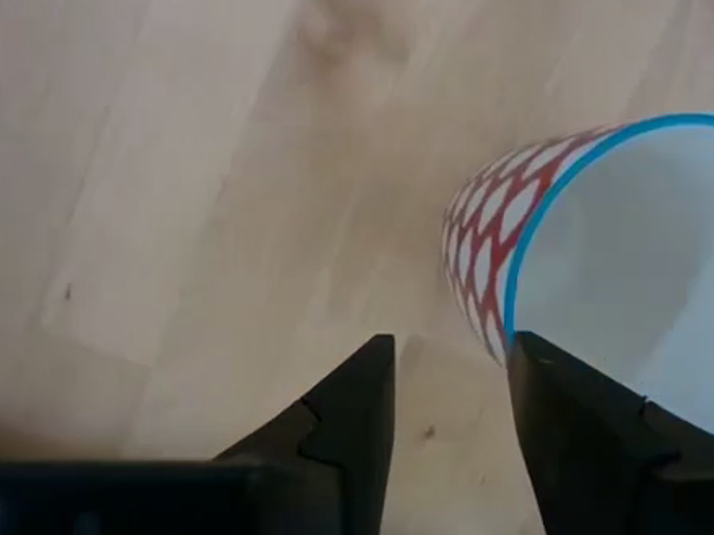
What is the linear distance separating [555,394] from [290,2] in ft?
0.582

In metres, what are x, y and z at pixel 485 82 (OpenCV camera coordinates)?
(0.053, -0.076, 0.213)

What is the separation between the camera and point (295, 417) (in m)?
0.068

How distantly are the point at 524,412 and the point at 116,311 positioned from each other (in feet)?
0.570

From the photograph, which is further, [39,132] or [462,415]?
[462,415]

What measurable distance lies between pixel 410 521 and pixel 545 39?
227 mm

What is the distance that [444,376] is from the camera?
0.239 metres

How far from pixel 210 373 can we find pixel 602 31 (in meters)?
0.219

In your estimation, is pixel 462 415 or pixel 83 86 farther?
pixel 462 415

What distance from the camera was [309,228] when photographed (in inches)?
8.51

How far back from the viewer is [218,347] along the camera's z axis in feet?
0.725

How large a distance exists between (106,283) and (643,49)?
244 mm

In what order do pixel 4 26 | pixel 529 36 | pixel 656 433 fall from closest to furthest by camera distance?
pixel 656 433, pixel 4 26, pixel 529 36

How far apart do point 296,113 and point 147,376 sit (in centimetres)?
12.2

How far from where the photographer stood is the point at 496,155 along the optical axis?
22.0 cm

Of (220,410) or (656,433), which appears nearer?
(656,433)

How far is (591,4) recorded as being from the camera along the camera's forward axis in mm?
212

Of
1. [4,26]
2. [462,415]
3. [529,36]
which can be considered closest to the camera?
[4,26]

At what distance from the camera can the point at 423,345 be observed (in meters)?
0.234

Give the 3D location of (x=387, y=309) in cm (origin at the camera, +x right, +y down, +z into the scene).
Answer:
(1.4, 1.8, 22.8)

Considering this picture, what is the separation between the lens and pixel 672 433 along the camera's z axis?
0.061m

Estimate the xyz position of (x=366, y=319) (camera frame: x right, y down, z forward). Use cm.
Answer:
(0.5, 2.2, 22.8)

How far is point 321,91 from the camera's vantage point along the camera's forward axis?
0.206 metres
